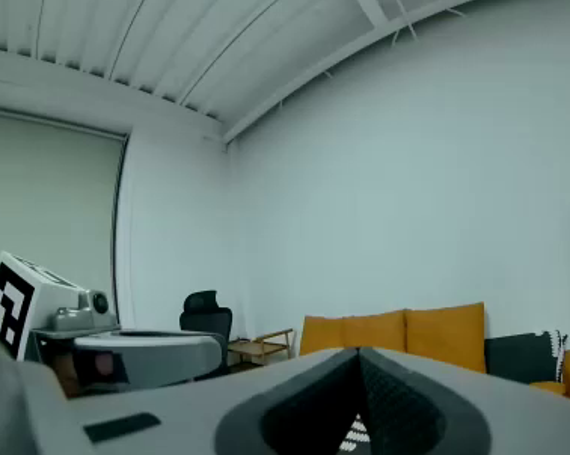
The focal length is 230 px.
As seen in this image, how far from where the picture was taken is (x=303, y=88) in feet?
6.257

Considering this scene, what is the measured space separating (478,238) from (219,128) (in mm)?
2567

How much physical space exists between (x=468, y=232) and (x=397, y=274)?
1.490 feet

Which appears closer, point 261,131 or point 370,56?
point 370,56

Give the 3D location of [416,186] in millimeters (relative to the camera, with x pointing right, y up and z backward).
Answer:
(712, 243, -1112)

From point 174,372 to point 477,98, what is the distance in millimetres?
1549

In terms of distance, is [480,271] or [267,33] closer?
[480,271]

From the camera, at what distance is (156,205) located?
1.939m

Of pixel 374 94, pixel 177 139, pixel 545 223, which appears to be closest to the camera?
pixel 545 223

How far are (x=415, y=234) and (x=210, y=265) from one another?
5.675ft

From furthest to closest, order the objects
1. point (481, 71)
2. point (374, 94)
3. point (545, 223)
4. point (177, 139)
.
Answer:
point (177, 139) → point (374, 94) → point (481, 71) → point (545, 223)

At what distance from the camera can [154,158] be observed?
200.4 cm

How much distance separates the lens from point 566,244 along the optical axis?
520mm

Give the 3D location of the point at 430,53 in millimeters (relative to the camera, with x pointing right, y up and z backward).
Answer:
(849, 1175, -1087)

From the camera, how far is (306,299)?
1623 mm

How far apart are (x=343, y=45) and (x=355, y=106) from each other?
1.552ft

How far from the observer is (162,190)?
1998 mm

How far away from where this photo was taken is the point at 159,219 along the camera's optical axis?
1932 millimetres

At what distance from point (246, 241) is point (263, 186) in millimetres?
539

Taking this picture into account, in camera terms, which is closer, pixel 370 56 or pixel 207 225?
pixel 370 56

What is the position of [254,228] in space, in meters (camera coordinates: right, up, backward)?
(-0.283, -0.006, -2.158)

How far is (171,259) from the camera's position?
6.256 feet

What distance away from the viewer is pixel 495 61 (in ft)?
2.578
